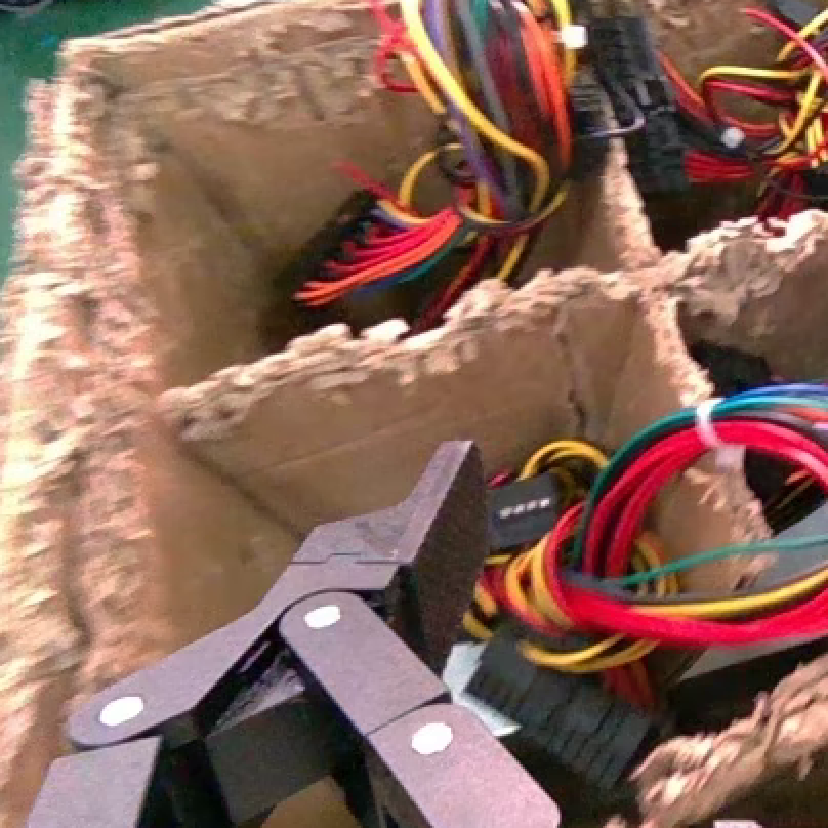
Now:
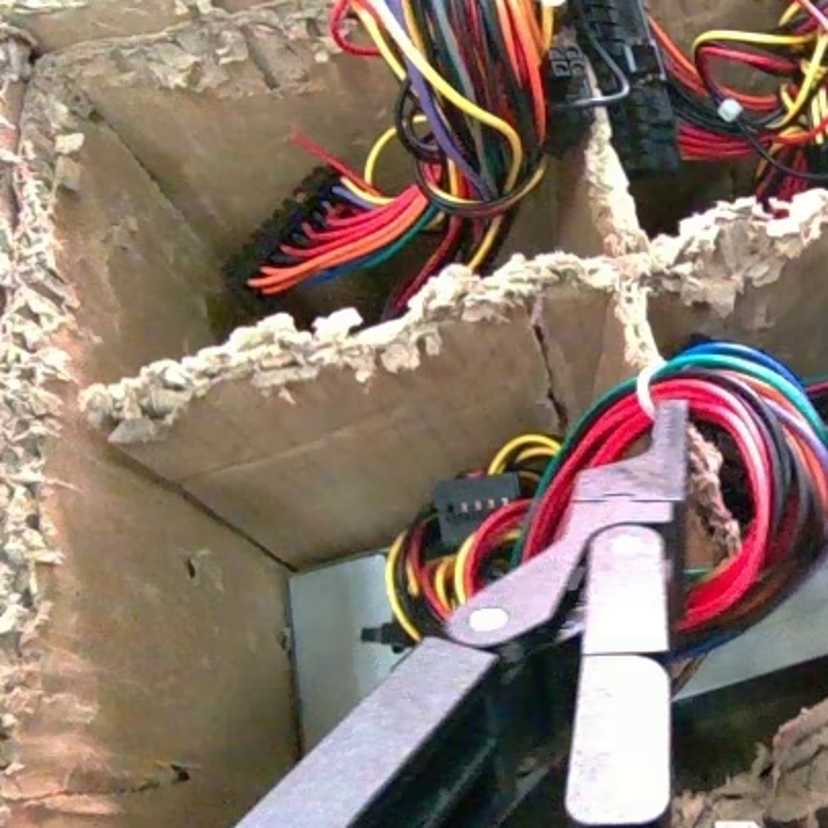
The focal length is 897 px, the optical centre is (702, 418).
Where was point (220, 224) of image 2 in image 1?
[268, 242]
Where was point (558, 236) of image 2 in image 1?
[577, 251]
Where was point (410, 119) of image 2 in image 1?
[444, 148]
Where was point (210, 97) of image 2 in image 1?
[264, 129]
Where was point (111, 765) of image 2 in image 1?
hidden
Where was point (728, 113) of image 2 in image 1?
[731, 140]
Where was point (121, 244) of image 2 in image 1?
[188, 261]
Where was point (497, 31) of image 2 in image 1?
[527, 73]
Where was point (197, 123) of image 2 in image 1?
[252, 153]
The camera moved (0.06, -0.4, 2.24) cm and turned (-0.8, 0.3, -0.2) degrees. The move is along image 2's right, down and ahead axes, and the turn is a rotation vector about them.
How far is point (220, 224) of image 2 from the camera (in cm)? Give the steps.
In image 1: (268, 242)
Lens distortion: small
Without the rotation = (268, 242) rotated by (0.8, -0.3, 0.2) degrees = (262, 227)
Disparity in x = 262 - 220 = 42 px
Pixels from centre = 262 - 702 = -440 px
Depth = (focal length * move right - pixels from centre * move ahead) / disparity = (897 * 0.06 - (-440) * 2.24) / 42 = (53.82 - (-985.6)) / 42 = 1039.42 / 42 = 24.7 cm
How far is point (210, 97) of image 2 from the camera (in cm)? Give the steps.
In image 1: (264, 129)
Lens distortion: small
Without the rotation = (264, 129) rotated by (0.8, -0.3, 0.2) degrees = (257, 113)
Disparity in x = 257 - 210 = 47 px
Pixels from centre = 257 - 702 = -445 px
Depth = (focal length * move right - pixels from centre * move ahead) / disparity = (897 * 0.06 - (-445) * 2.24) / 47 = (53.82 - (-996.8)) / 47 = 1050.62 / 47 = 22.4 cm
